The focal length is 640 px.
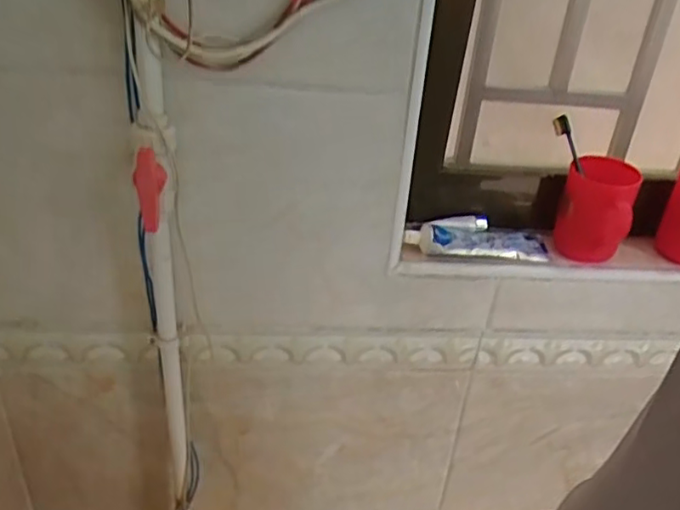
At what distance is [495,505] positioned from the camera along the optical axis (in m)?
0.975

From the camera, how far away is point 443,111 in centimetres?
71.8

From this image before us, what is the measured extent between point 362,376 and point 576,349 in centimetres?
28.8

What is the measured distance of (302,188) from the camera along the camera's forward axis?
0.692 meters

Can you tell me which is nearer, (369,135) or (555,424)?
(369,135)

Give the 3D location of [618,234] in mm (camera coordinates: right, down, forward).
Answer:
(324, -24, 725)

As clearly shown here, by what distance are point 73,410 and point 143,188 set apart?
1.252 feet

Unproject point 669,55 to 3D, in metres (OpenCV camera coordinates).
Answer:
(0.461, -0.279, 0.868)

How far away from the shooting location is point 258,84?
61.4 cm

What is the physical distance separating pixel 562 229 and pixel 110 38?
1.796 feet

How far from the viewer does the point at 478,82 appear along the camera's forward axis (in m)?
0.876

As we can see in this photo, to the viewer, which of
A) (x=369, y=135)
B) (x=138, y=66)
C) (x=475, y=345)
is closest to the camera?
(x=138, y=66)

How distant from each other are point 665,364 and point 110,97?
0.763 metres

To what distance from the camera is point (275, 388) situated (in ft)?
2.749

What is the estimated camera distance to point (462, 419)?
895 mm

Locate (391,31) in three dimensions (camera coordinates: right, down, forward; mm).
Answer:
(47, -201, 574)

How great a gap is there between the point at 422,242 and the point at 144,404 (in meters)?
0.413

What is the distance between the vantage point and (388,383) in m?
0.848

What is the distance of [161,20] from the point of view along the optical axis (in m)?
0.544

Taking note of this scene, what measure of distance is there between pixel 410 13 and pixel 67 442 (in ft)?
2.243

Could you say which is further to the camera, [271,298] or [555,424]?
[555,424]

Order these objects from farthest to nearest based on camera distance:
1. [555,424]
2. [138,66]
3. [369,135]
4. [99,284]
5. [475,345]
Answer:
1. [555,424]
2. [475,345]
3. [99,284]
4. [369,135]
5. [138,66]

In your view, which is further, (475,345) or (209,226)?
(475,345)
